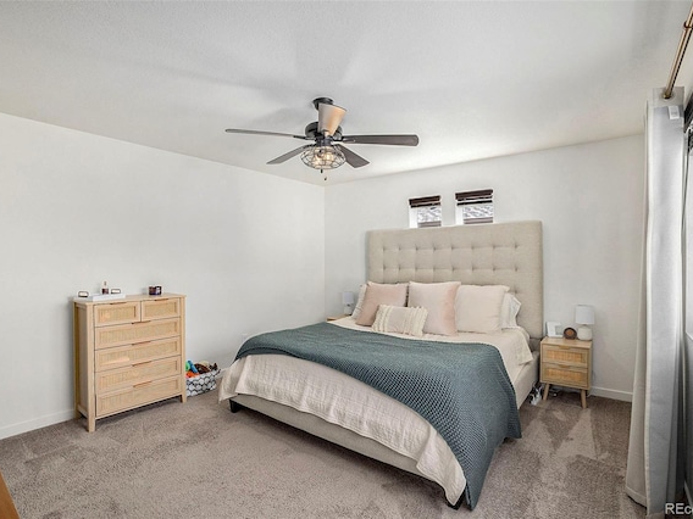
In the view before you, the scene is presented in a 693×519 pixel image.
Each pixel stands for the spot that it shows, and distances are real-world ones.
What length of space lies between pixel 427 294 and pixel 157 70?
2.97 meters

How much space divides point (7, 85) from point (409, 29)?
8.64ft

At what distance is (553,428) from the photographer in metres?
2.92

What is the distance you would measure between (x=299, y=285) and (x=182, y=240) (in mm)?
1802

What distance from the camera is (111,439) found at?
2.90m

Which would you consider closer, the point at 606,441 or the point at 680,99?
the point at 680,99

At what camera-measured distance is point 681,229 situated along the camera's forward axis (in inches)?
73.6

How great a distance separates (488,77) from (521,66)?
0.65 feet

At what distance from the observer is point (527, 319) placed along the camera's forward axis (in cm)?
379

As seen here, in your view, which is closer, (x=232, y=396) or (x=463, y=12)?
(x=463, y=12)

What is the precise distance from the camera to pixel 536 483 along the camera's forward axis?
2.22m

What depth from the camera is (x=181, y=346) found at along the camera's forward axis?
3635 millimetres

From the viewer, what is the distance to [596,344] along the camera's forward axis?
3575mm

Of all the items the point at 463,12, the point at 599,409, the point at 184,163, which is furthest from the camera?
the point at 184,163

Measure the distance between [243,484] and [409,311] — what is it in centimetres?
206

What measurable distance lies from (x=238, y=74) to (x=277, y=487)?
2.55 m

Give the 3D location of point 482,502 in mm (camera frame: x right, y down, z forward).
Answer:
(764, 1366, 2064)

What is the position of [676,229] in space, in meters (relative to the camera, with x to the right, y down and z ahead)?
(1.69, -0.15, 1.87)

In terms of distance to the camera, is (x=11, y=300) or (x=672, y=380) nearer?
(x=672, y=380)

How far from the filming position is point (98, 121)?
10.2ft

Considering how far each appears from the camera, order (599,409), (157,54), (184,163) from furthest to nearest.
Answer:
(184,163), (599,409), (157,54)

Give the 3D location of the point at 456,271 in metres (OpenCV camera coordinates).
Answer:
(1.29, 0.14, 4.29)

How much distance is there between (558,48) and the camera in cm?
200
